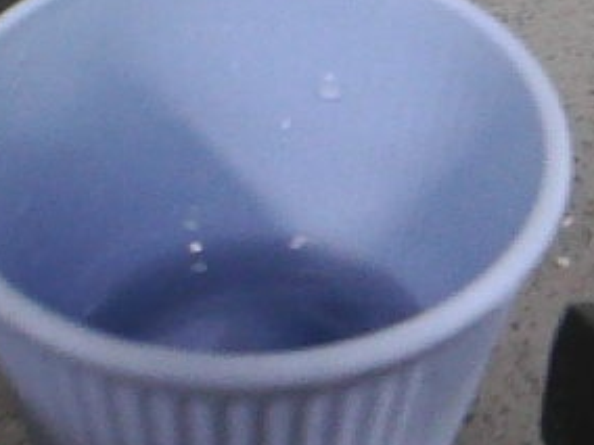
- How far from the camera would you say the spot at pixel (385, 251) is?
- 16.5 cm.
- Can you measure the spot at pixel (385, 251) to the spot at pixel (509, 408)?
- 8.5 cm.
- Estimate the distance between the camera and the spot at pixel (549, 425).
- 12.7 cm.
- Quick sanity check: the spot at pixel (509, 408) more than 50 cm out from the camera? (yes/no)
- No.
